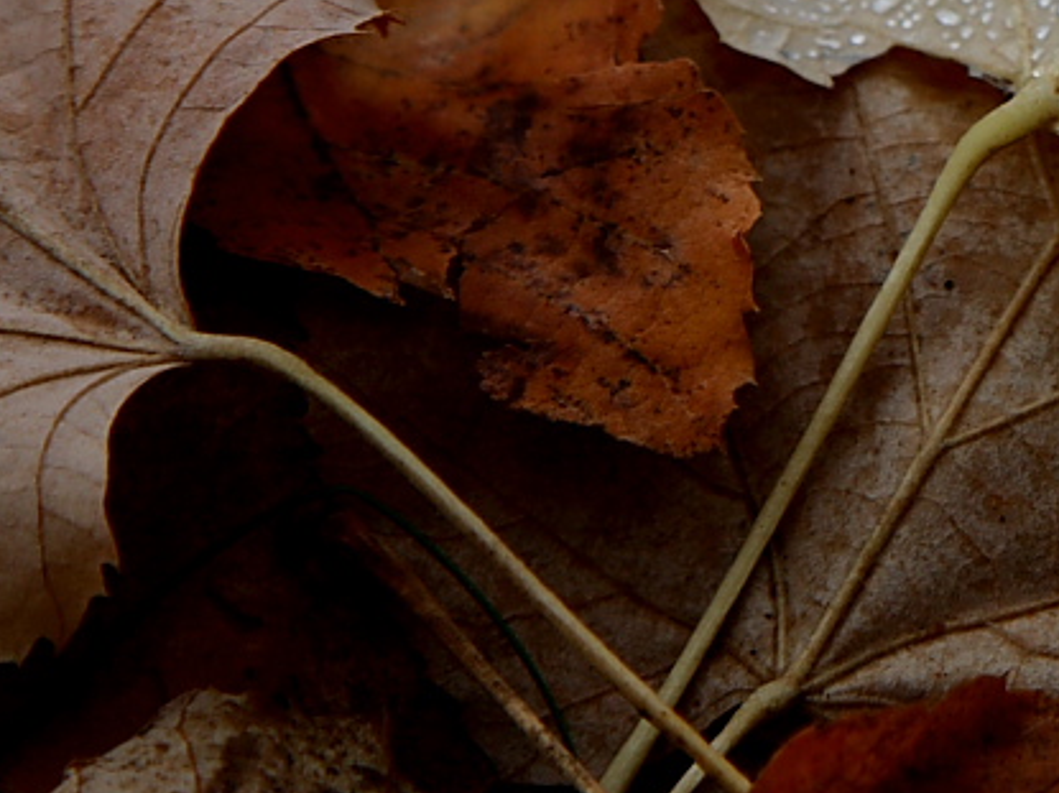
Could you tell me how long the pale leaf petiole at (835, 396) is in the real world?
That's around 0.049 m.
